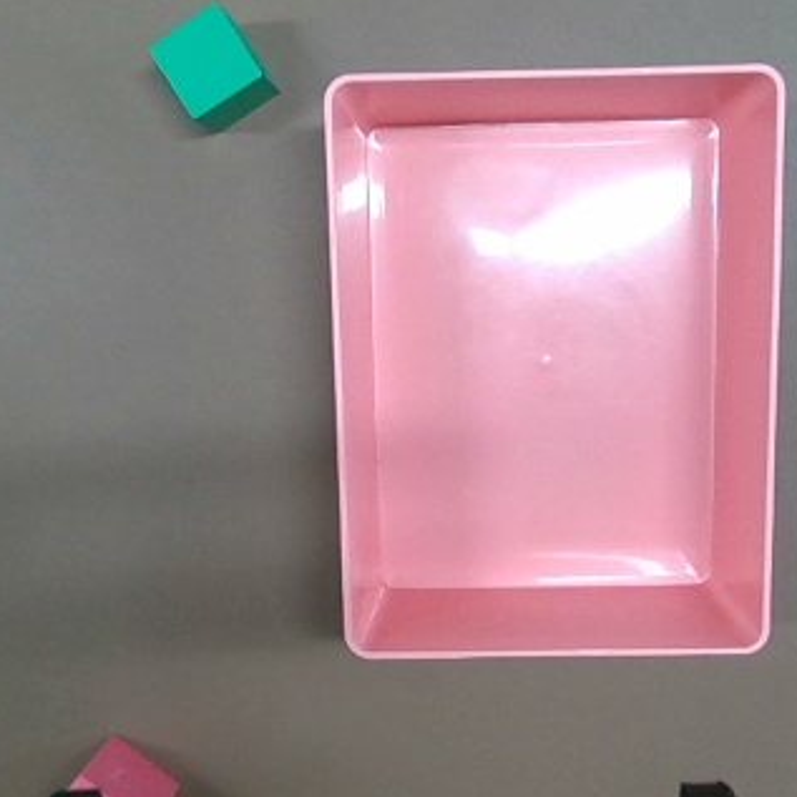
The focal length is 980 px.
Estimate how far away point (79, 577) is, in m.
0.661
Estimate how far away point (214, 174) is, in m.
0.614
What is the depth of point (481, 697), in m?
0.665
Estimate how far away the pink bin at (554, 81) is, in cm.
54.3
